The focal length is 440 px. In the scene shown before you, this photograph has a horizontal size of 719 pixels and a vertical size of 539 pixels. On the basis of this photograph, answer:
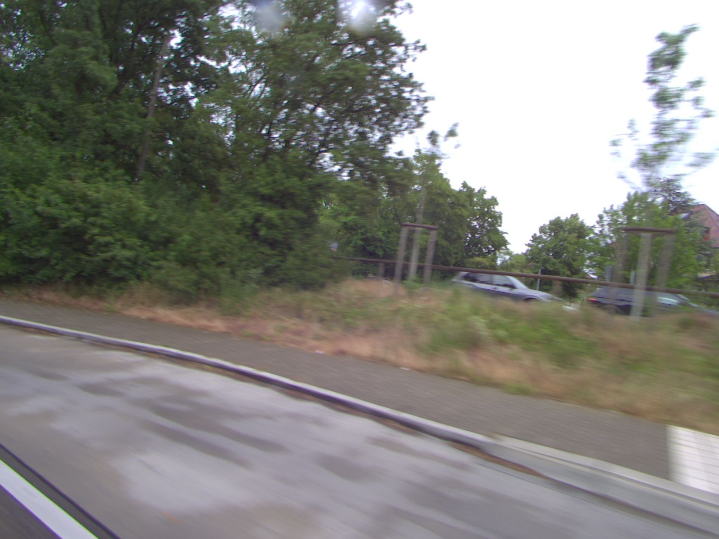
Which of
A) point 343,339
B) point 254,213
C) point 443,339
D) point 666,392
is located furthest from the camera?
point 254,213

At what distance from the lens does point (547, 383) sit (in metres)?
7.01

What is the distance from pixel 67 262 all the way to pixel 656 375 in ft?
40.8

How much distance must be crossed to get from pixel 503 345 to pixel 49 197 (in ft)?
35.0

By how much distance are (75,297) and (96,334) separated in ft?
13.1

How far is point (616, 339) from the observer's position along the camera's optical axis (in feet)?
26.3

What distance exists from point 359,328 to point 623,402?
16.9ft

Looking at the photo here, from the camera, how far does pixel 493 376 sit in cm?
723

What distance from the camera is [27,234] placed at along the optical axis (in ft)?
34.2

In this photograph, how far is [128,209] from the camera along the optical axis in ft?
35.5

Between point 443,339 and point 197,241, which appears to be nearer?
point 443,339

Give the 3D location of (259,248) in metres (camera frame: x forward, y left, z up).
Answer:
(11.84, 2.62, 0.53)

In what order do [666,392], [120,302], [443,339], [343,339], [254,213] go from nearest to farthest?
[666,392]
[443,339]
[343,339]
[120,302]
[254,213]

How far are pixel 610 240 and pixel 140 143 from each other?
29.8 m

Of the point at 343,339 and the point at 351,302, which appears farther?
the point at 351,302

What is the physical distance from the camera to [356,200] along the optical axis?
11831 mm

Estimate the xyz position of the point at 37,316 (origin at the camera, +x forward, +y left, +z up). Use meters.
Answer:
(8.43, 5.88, -0.84)

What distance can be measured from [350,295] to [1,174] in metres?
8.53

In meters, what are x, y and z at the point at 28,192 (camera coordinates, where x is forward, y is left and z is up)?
(10.71, 7.64, 1.70)

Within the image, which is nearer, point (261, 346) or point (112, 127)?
point (261, 346)

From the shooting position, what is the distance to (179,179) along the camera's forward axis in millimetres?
16043

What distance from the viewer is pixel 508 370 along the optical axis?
738 centimetres

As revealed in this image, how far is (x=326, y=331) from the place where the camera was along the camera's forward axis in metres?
9.82
